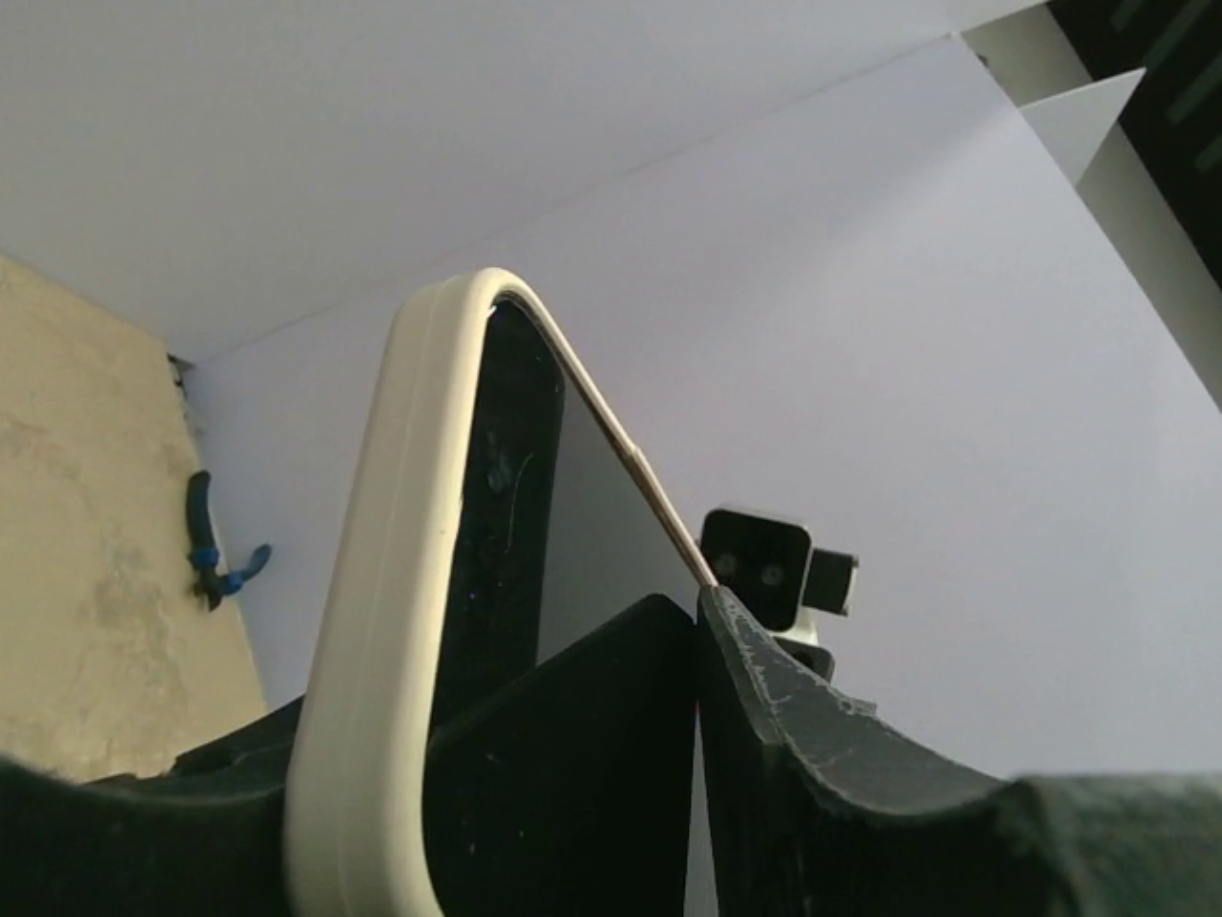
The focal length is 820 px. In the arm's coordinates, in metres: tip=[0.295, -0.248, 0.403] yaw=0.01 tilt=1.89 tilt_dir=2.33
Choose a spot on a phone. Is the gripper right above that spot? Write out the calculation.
Phone: pixel (512, 535)
Spot straight below the gripper: (596, 600)
Offset right in the image ≈ -0.020 m
Offset up in the image ≈ -0.058 m, after correcting for the viewing angle (in raw pixels, the point is above the landing spot)
Image right, in the arm's axes = (cos(yaw), sin(yaw)) = (cos(0.01), sin(0.01)) = (1.000, 0.010)
Image up, in the arm's axes = (-sin(yaw), cos(yaw)) = (-0.010, 1.000)
Move = offset right × image right + offset up × image up = -0.020 × (1.000, 0.010) + (-0.058) × (-0.010, 1.000) = (-0.019, -0.058) m
Target = tip + move = (0.295, -0.248) + (-0.019, -0.058) = (0.276, -0.306) m
Length of the move = √((-0.019)² + (-0.058)²) = 0.061 m
Lined up (within 0.02 m)? 0.061 ≥ 0.02, so no
